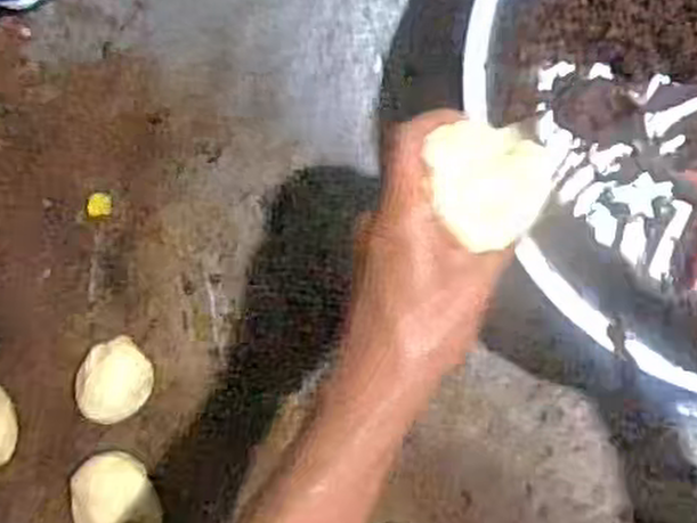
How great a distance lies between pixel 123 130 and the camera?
648 millimetres

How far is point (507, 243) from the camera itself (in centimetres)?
44.4

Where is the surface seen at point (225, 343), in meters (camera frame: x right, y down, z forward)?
(-0.090, 0.058, 0.650)

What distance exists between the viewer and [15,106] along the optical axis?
0.66 metres

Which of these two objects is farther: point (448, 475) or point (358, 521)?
point (448, 475)

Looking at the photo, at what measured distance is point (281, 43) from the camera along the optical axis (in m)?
0.62

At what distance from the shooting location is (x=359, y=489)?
0.43m

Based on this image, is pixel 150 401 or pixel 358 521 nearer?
pixel 358 521

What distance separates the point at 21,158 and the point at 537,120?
1.271 feet

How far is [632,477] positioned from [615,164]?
0.712ft

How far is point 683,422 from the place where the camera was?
0.62 meters

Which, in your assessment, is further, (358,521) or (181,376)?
(181,376)

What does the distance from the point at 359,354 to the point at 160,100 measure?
30.9cm

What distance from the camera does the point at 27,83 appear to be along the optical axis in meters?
0.65

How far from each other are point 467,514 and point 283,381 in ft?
0.52

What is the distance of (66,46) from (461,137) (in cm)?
35.2

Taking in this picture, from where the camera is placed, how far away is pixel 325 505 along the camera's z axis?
420 mm

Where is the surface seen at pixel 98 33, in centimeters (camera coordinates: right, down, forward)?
(-18.8, -17.2, 64.5)

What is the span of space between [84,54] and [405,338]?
14.64 inches

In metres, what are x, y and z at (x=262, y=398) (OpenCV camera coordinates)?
(-0.061, 0.097, 0.648)

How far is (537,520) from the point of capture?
2.044ft
